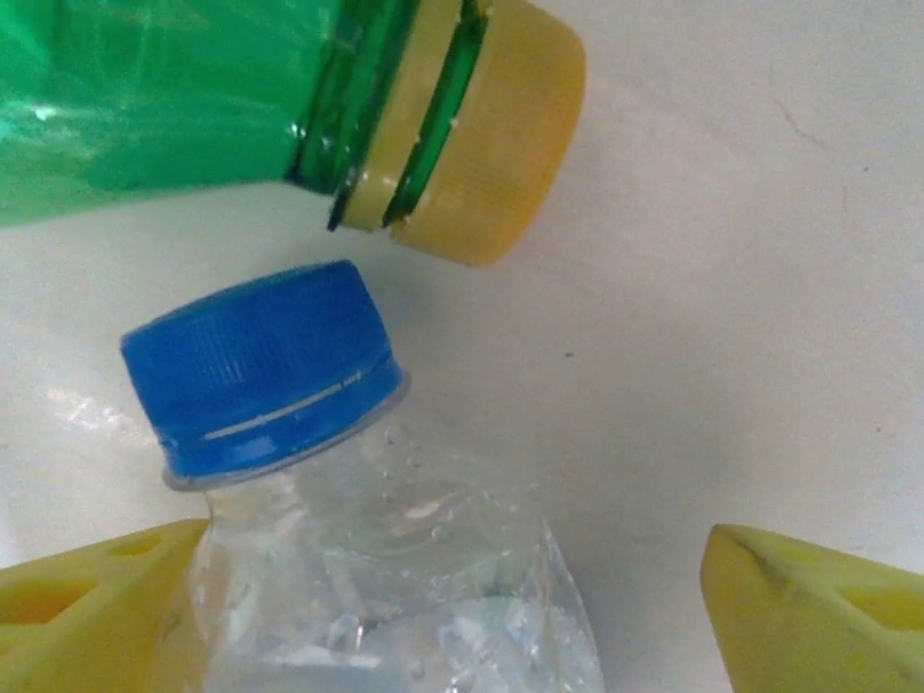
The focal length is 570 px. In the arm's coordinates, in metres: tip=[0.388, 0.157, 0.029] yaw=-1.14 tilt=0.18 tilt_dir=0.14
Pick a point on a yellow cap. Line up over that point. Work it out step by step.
Yellow cap: at (485, 191)
Spot straight below the gripper: (467, 549)
Offset right in the image ≈ 0.000 m
Offset up in the image ≈ 0.058 m
Image right, in the arm's axes = (cos(yaw), sin(yaw)) = (cos(-1.14), sin(-1.14)) = (0.418, -0.909)
Image up, in the arm's axes = (-sin(yaw), cos(yaw)) = (0.909, 0.418)
Move = offset right × image right + offset up × image up = 0.000 × (0.418, -0.909) + 0.058 × (0.909, 0.418) = (0.053, 0.024) m
Goal = tip + move = (0.388, 0.157) + (0.053, 0.024) = (0.441, 0.181) m
Distance to move = √(0.053² + 0.024²) = 0.058 m
Lined up before the move (within 0.02 m)? 0.058 ≥ 0.02, so no
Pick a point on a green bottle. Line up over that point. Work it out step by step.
Green bottle: at (425, 114)
Spot straight below the gripper: (467, 549)
Offset right in the image ≈ -0.005 m
Offset up in the image ≈ 0.065 m
Image right, in the arm's axes = (cos(yaw), sin(yaw)) = (cos(-1.14), sin(-1.14)) = (0.418, -0.909)
Image up, in the arm's axes = (-sin(yaw), cos(yaw)) = (0.909, 0.418)
Move = offset right × image right + offset up × image up = -0.005 × (0.418, -0.909) + 0.065 × (0.909, 0.418) = (0.057, 0.032) m
Goal = tip + move = (0.388, 0.157) + (0.057, 0.032) = (0.445, 0.189) m
Distance to move = √(0.057² + 0.032²) = 0.065 m
Lined up before the move (within 0.02 m)? 0.065 ≥ 0.02, so no
